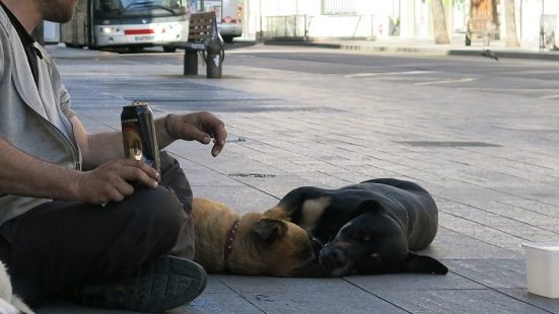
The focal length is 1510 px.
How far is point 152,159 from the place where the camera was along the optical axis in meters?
5.04

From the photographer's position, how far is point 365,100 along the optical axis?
21005mm

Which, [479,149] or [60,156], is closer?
[60,156]

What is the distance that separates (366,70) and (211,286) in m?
26.7

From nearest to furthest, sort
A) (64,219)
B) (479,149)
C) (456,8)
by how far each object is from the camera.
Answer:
(64,219) → (479,149) → (456,8)

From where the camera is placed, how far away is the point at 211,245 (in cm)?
648

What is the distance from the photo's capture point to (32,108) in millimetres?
5255

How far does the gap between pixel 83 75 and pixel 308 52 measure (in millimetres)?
21964

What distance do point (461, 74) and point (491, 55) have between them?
1135 cm

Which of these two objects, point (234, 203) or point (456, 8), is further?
point (456, 8)

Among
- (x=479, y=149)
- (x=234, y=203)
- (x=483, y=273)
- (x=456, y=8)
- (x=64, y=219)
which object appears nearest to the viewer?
(x=64, y=219)

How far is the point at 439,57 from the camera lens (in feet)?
143

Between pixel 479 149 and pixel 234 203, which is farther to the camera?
pixel 479 149

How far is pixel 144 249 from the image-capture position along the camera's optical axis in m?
5.27

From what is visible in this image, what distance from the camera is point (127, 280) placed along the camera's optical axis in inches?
217

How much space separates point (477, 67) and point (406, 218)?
28.0m

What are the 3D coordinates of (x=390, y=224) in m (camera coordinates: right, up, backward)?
(0.48, -0.29, -6.55)

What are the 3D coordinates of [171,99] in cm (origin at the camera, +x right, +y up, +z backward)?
(-145, 77, -2032)

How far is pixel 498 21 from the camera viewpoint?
187 feet

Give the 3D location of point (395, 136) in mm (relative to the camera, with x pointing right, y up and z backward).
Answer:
(1110, 200, -14597)

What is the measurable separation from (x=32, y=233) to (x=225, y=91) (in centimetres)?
1773

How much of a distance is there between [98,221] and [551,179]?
241 inches

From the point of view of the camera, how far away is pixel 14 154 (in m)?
4.93
